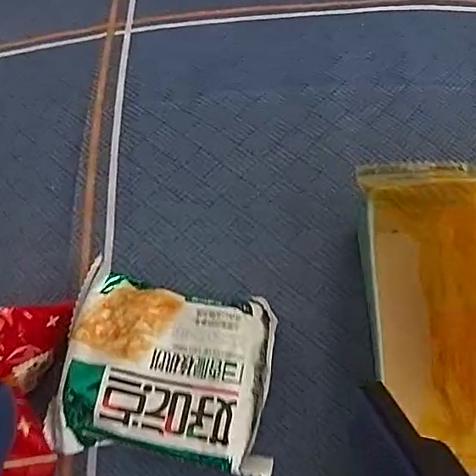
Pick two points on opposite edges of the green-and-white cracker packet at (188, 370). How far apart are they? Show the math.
Actual size ≈ 6.5 cm
Edge pixels: (67, 354), (269, 382)
Size in the image = √((269 - 67)² + (382 - 354)²) = 204 px
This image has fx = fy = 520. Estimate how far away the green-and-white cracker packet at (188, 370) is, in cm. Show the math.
Distance from the camera = focal length × actual size / size in the image = 520 × 6.5 / 204 = 16.6 cm
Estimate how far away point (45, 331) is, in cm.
17.7
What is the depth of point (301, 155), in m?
0.207
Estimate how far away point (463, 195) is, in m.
0.134
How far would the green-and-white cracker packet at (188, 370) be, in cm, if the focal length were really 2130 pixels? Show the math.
Distance from the camera = focal length × actual size / size in the image = 2130 × 6.5 / 204 = 67.9 cm
